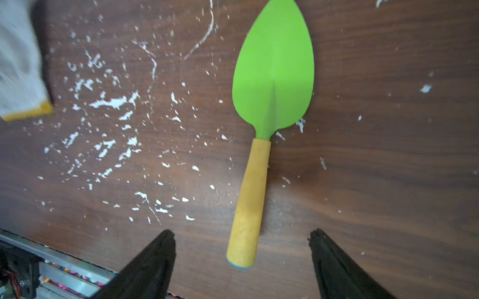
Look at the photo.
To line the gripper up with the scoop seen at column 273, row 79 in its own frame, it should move 30 mm to the right and 71 mm up.
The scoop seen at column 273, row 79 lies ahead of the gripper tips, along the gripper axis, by 103 mm.
